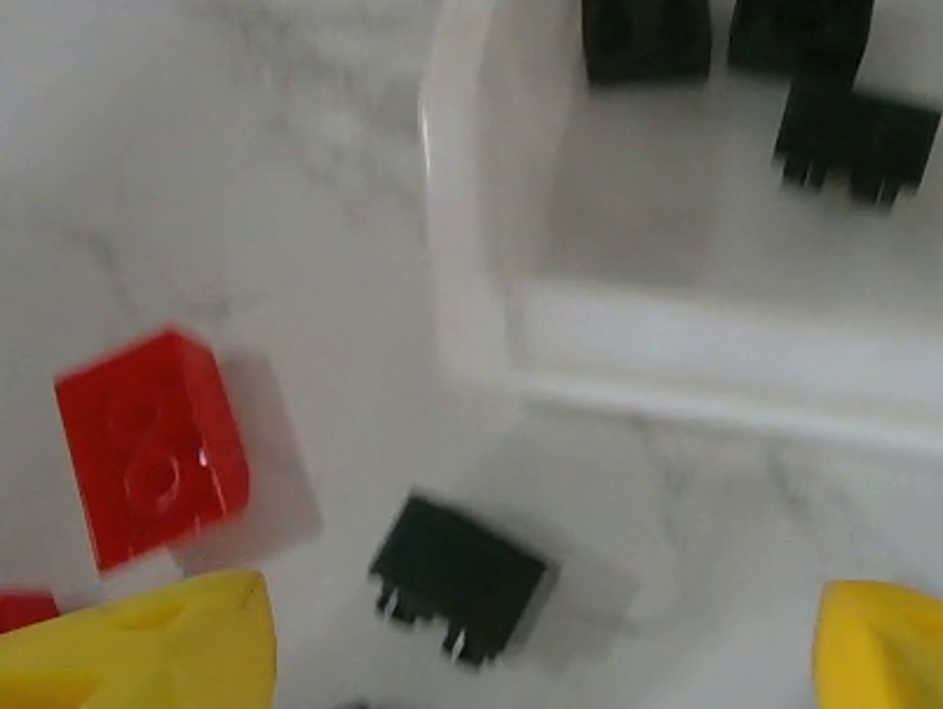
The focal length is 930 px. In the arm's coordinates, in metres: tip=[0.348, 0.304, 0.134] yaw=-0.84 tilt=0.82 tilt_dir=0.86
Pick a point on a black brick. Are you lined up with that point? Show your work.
Black brick: pixel (460, 578)
Where the gripper would land if it went straight down: (621, 630)
Gap right in the image ≈ -0.030 m
Gap up in the image ≈ 0.009 m
Image right, in the arm's axes = (cos(yaw), sin(yaw)) = (cos(-0.84), sin(-0.84)) = (0.667, -0.745)
Image up, in the arm's axes = (-sin(yaw), cos(yaw)) = (0.745, 0.667)
Move = gap right · image right + gap up · image up = -0.030 · (0.667, -0.745) + 0.009 · (0.745, 0.667) = (-0.013, 0.028) m
Target = tip + move = (0.348, 0.304) + (-0.013, 0.028) = (0.335, 0.332) m
Length of the move = √((-0.013)² + 0.028²) = 0.031 m
Lined up (within 0.02 m)? 0.031 ≥ 0.02, so no
